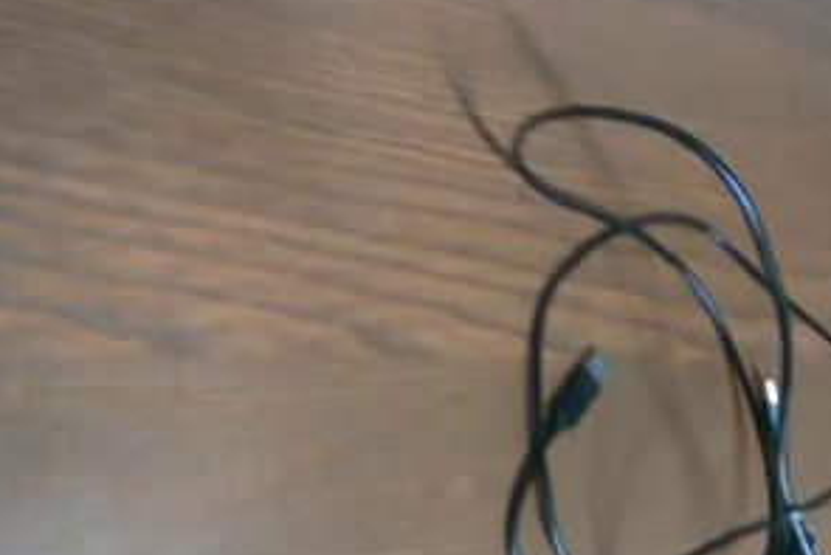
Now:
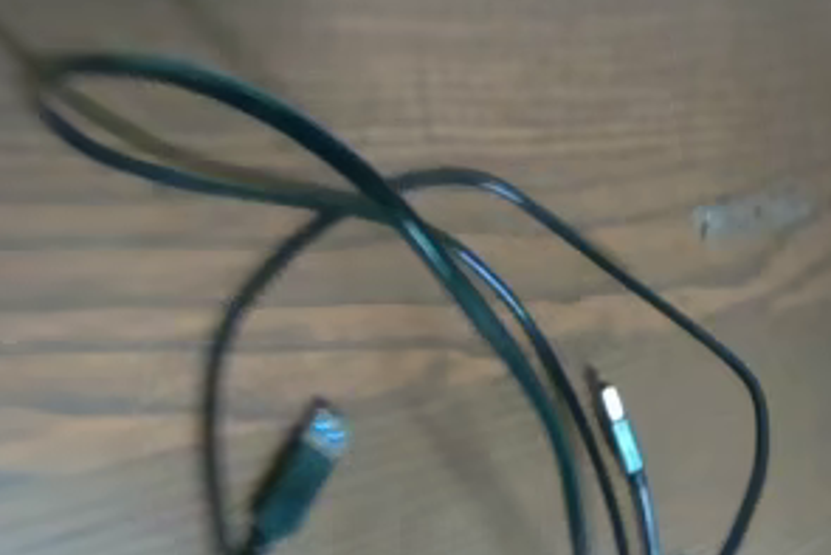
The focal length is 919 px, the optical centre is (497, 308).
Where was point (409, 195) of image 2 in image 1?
[659, 227]
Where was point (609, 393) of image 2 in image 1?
[769, 383]
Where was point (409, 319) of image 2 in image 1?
[650, 308]
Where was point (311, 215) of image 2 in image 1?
[605, 228]
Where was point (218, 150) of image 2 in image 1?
[556, 178]
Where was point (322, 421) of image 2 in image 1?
[595, 360]
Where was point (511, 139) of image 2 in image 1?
[722, 202]
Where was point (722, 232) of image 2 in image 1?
out of view
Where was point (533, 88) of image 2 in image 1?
[739, 170]
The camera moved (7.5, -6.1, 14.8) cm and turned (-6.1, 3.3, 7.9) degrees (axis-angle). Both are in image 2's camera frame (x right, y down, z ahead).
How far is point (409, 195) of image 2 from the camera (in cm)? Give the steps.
Same point in image 1: (659, 227)
Lens distortion: small
Corrected for the turn = (659, 227) rotated by (6.1, -3.3, -7.9) degrees = (588, 110)
Shift in x = 588 − 409 = 179 px
Pixels from centre = 588 − 497 = 91 px
Depth = (focal length × move right − pixels from centre × move ahead) ÷ shift = (919 × 7.5 − 91 × 14.8) ÷ 179 = (6892.5 − 1346.8) ÷ 179 = 5545.7 ÷ 179 = 31.0 cm
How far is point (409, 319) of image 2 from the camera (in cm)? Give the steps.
Same point in image 1: (650, 308)
Lens distortion: small
Corrected for the turn = (650, 308) rotated by (6.1, -3.3, -7.9) degrees = (589, 193)
Shift in x = 589 − 409 = 180 px
Pixels from centre = 589 − 497 = 92 px
Depth = (focal length × move right − pixels from centre × move ahead) ÷ shift = (919 × 7.5 − 92 × 14.8) ÷ 180 = (6892.5 − 1361.6) ÷ 180 = 5530.9 ÷ 180 = 30.7 cm
